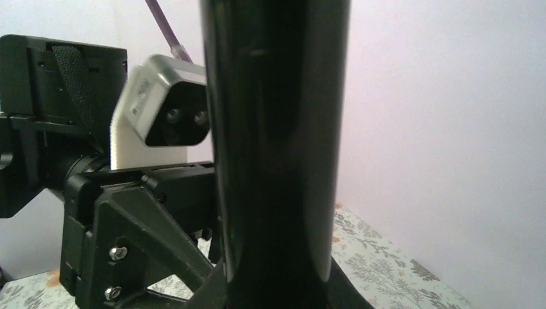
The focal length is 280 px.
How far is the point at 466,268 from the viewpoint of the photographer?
44.7cm

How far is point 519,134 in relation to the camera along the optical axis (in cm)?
35.4

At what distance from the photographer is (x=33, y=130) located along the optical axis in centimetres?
18.5

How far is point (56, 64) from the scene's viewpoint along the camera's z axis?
0.560 feet

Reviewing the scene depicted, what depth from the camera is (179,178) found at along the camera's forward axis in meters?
0.159

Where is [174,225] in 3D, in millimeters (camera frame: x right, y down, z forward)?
(-45, 31, 125)

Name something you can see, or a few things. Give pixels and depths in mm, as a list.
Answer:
- pole (277, 154): 53 mm

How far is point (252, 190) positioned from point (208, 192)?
133 millimetres

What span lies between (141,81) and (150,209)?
0.064 meters

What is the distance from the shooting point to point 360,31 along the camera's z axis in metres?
0.579

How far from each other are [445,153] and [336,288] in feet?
1.556

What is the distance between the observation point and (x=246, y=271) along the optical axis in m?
0.063

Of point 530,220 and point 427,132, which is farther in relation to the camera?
point 427,132

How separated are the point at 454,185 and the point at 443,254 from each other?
0.131 m

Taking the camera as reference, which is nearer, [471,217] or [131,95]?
[131,95]

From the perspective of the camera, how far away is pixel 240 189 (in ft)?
0.186

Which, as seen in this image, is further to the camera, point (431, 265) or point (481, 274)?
point (431, 265)

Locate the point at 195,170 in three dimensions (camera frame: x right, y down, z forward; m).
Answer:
(-0.051, 0.009, 0.179)
